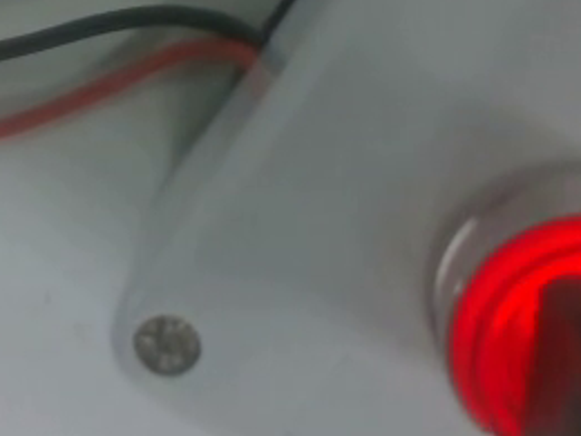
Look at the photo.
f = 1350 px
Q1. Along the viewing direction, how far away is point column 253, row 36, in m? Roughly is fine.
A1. about 0.20 m

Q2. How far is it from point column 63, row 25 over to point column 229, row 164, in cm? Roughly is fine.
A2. about 7 cm

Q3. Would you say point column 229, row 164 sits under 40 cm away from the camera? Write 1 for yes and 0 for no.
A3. 1

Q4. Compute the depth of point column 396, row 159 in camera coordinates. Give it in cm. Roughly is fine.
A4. about 14 cm

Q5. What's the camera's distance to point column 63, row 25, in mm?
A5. about 203 mm

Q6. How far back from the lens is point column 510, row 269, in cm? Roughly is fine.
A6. about 13 cm

